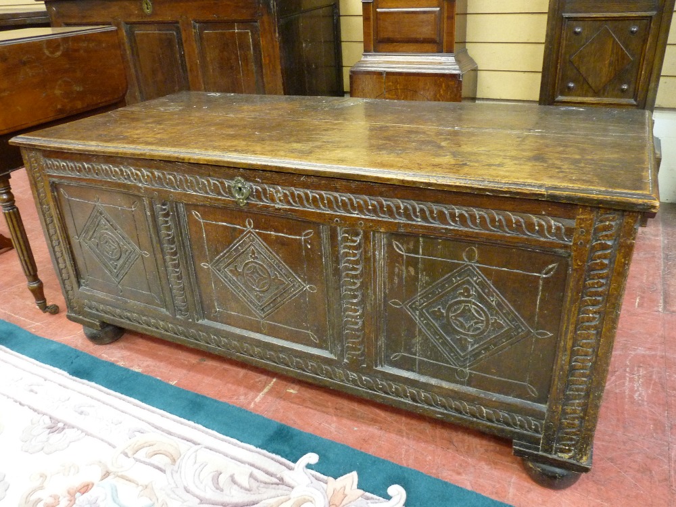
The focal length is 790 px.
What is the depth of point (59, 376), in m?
1.986
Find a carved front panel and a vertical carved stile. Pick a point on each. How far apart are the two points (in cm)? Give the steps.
Carved front panel: pixel (472, 314), depth: about 155.7 cm
Vertical carved stile: pixel (588, 336), depth: about 145.7 cm
Gap across the image: about 20.0 cm
Depth gap = 155.7 - 145.7 = 10.0 cm
Distance = sqrt(gap across the image^2 + depth gap^2) = sqrt(20.0^2 + 10.0^2) = 22.4 cm
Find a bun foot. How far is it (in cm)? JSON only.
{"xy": [551, 475], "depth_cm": 159.1}
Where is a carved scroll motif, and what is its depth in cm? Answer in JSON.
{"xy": [333, 203], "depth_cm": 158.8}
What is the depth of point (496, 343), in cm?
156.0
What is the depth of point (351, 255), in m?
1.621
